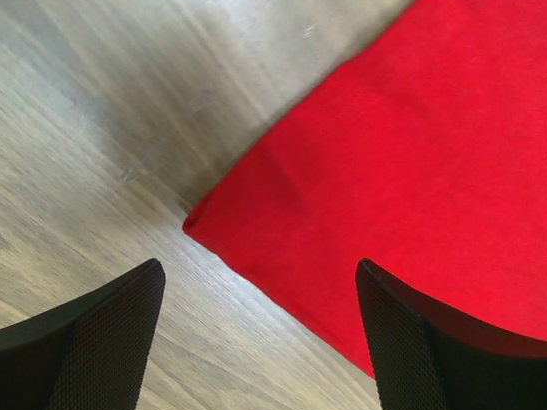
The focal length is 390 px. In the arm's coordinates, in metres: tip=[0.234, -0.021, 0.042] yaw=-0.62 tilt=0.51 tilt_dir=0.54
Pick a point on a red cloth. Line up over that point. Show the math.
Red cloth: pixel (434, 161)
Where the gripper would land: (245, 237)
Offset right in the image ≈ 0.090 m
Offset up in the image ≈ 0.029 m
Image right, in the arm's axes = (cos(yaw), sin(yaw)) = (cos(-0.62), sin(-0.62)) = (0.814, -0.581)
Image up, in the arm's axes = (-sin(yaw), cos(yaw)) = (0.581, 0.814)
Move = offset right · image right + offset up · image up = 0.090 · (0.814, -0.581) + 0.029 · (0.581, 0.814) = (0.090, -0.029) m
Target = tip + move = (0.234, -0.021) + (0.090, -0.029) = (0.324, -0.050) m
Length of the move = √(0.090² + (-0.029)²) = 0.095 m
Already lined up (within 0.02 m)? 0.095 ≥ 0.02, so no
